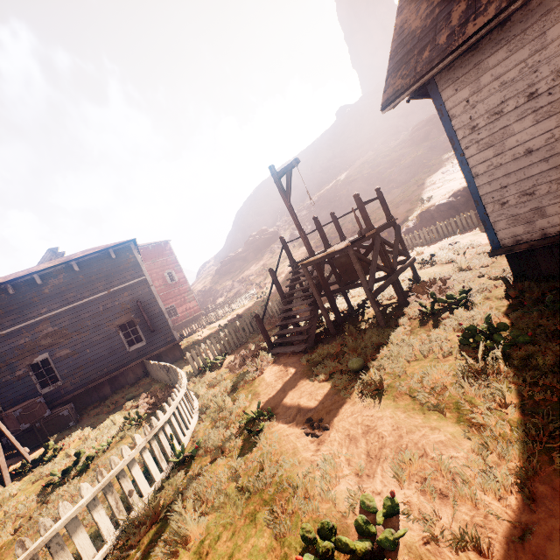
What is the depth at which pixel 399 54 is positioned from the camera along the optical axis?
677 centimetres

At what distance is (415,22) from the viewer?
676cm

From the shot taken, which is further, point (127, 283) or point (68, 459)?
point (127, 283)

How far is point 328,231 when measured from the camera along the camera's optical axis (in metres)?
39.5

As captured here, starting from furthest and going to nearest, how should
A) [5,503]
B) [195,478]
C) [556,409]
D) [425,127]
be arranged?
[425,127]
[5,503]
[195,478]
[556,409]

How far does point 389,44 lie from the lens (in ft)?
221

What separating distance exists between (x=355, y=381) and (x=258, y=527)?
2.92 m

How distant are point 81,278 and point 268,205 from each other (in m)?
59.9

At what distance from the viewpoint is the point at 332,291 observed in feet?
32.6

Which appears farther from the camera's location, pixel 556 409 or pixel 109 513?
pixel 109 513

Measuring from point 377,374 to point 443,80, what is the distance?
6.17m

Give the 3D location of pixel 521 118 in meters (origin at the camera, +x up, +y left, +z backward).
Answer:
(3.00, -4.48, -5.20)

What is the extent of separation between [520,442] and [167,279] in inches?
1404

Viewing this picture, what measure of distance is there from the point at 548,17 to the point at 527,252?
4.04 meters

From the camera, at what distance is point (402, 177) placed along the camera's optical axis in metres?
36.5

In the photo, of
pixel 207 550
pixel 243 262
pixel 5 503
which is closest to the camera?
pixel 207 550

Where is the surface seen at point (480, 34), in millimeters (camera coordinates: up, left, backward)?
(4239, -3468, -4836)

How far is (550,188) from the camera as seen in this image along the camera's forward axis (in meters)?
5.25

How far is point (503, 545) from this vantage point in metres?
2.19

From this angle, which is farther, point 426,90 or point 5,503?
point 5,503

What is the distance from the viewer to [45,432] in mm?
11516

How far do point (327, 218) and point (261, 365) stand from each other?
4277 cm

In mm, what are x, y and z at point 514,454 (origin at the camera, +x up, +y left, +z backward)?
(-1756, -2363, -2816)
